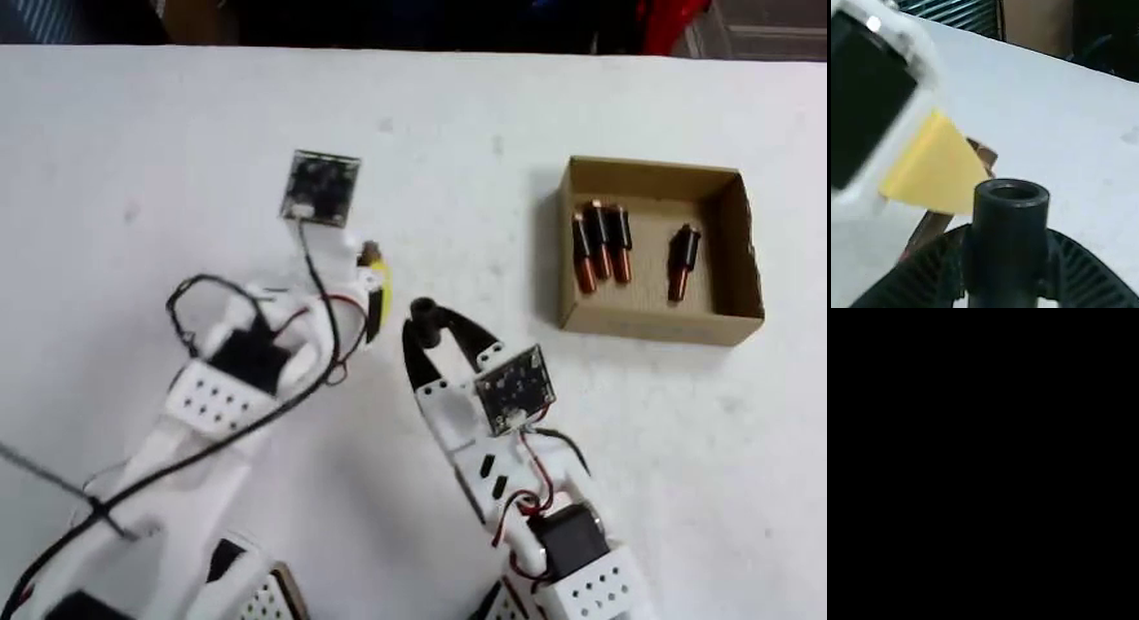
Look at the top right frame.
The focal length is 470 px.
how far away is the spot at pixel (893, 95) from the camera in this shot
Around 11.3 cm.
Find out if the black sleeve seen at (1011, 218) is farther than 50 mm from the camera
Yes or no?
Yes
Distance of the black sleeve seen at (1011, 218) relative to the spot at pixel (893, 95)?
roughly 4.1 cm
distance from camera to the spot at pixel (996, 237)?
About 11.6 cm from the camera.
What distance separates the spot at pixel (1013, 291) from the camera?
That's 11.9 cm.
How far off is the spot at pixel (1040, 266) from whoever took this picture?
12.0 cm from the camera.
